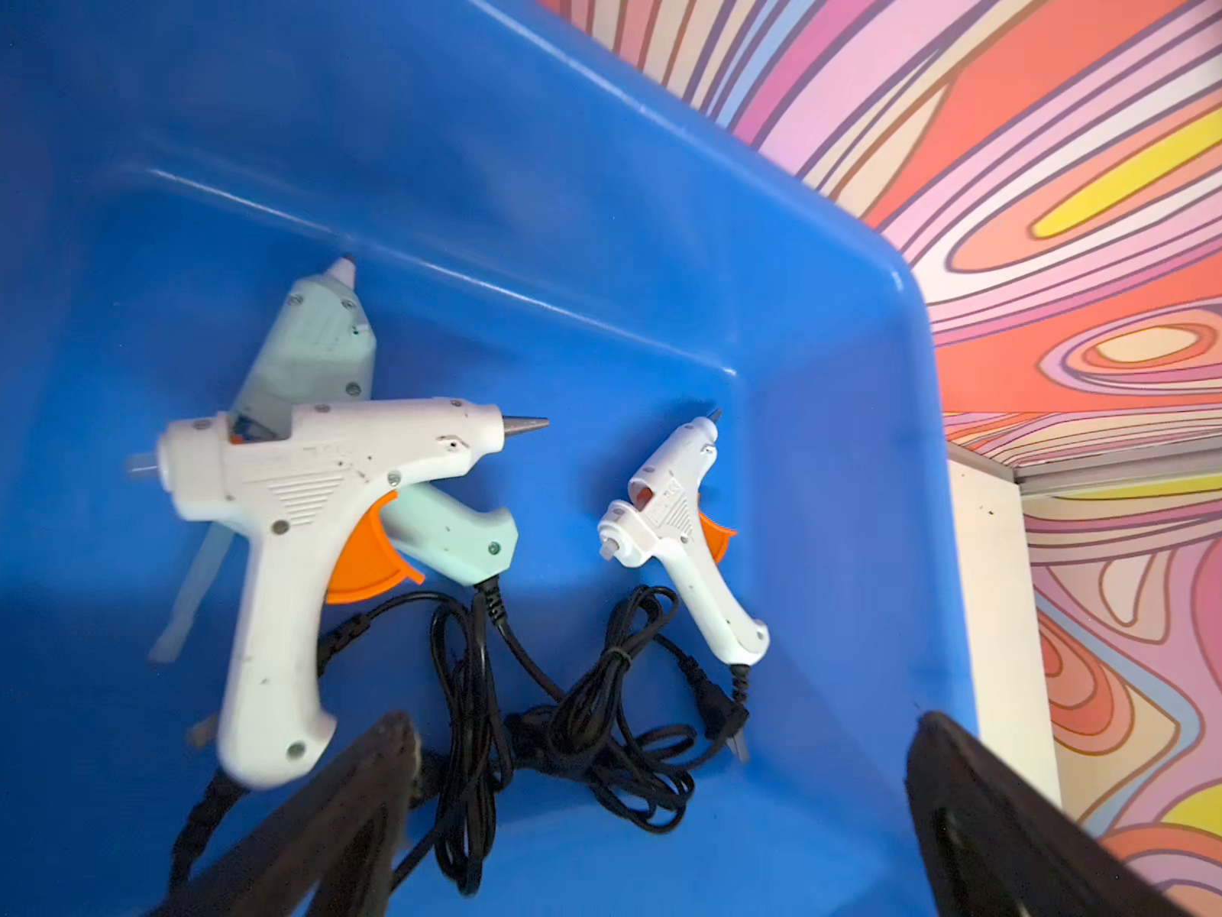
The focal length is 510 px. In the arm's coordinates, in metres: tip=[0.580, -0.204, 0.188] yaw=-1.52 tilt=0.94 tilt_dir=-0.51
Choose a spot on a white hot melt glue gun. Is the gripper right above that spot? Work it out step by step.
White hot melt glue gun: pixel (293, 491)
Spot straight below the gripper: (442, 667)
Offset right in the picture: about -0.063 m
Offset up in the picture: about 0.056 m
Picture right, in the arm's axes = (cos(yaw), sin(yaw)) = (cos(-1.52), sin(-1.52)) = (0.051, -0.999)
Picture up, in the arm's axes = (-sin(yaw), cos(yaw)) = (0.999, 0.051)
Move = offset right * picture right + offset up * picture up = -0.063 * (0.051, -0.999) + 0.056 * (0.999, 0.051) = (0.053, 0.066) m
New position = tip + move = (0.580, -0.204) + (0.053, 0.066) = (0.633, -0.138) m
Distance to move = sqrt(0.053^2 + 0.066^2) = 0.085 m
Lined up (within 0.02 m)? 0.085 >= 0.02, so no
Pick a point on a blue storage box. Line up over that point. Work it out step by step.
Blue storage box: pixel (604, 275)
Spot straight below the gripper: (442, 667)
Offset right in the picture: about 0.053 m
Offset up in the picture: about 0.182 m
Picture right, in the arm's axes = (cos(yaw), sin(yaw)) = (cos(-1.52), sin(-1.52)) = (0.051, -0.999)
Picture up, in the arm's axes = (-sin(yaw), cos(yaw)) = (0.999, 0.051)
Move = offset right * picture right + offset up * picture up = 0.053 * (0.051, -0.999) + 0.182 * (0.999, 0.051) = (0.185, -0.044) m
New position = tip + move = (0.580, -0.204) + (0.185, -0.044) = (0.765, -0.248) m
Distance to move = sqrt(0.185^2 + (-0.044)^2) = 0.190 m
Lined up before moving (within 0.02 m)? 0.190 >= 0.02, so no
